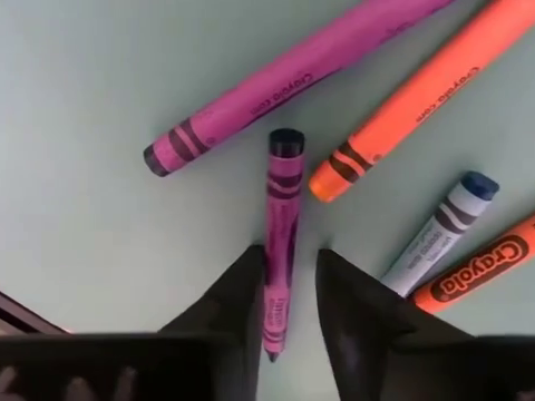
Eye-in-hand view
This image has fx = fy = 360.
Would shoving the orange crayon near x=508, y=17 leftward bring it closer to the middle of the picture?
Yes
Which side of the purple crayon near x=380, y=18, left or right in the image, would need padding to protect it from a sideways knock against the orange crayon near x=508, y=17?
Right
